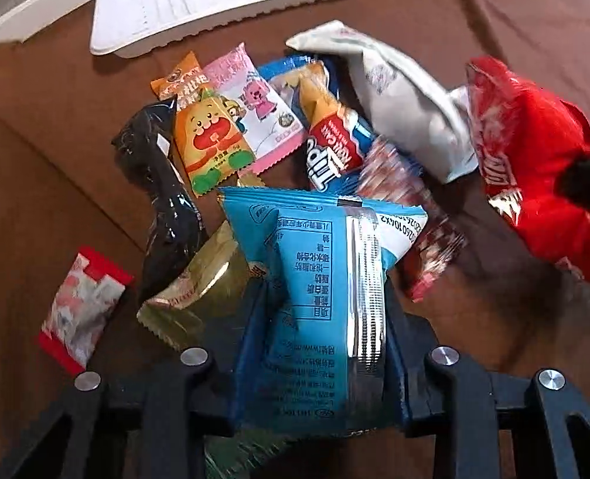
Operator: Along the viewing direction, how far away is the spot at pixel [368, 328] (cm)?
Robot: ~9.3cm.
Operator: Which lies at a shorter distance from the camera: the spot at pixel [511, 270] or the spot at pixel [491, 15]?
Robot: The spot at pixel [511, 270].
Operator: Which one is closer to the lens, the spot at pixel [433, 75] or the spot at pixel [566, 280], in this image?
Robot: The spot at pixel [566, 280].
Operator: Quick one: depth of the spot at pixel [181, 247] (cm)?
Robot: ~18.1cm.
Operator: I'm checking: the spot at pixel [66, 327] further than 9cm from the camera? Write 1 for yes and 0 for no.
Robot: 1
Operator: Taking depth into account, what's the distance between the spot at pixel [511, 270] and the spot at pixel [66, 327] (cm)?
Robot: ~26.0cm.
Operator: For the log: distance between the spot at pixel [491, 15] and the spot at pixel [566, 280] (cm)?
Robot: ~29.5cm.
